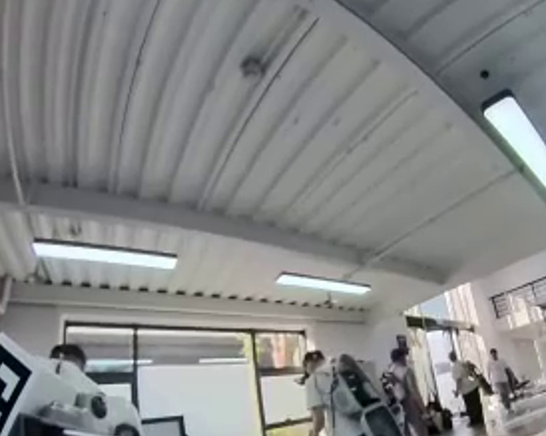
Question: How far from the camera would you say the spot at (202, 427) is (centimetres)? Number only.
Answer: 376.1

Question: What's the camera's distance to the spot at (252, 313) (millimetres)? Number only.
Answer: 4551

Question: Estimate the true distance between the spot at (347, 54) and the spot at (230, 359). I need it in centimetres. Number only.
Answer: 415.1

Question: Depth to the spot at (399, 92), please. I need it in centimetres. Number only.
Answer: 184.2

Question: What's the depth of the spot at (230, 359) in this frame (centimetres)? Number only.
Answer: 442.6

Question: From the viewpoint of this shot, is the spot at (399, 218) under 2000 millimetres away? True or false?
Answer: false

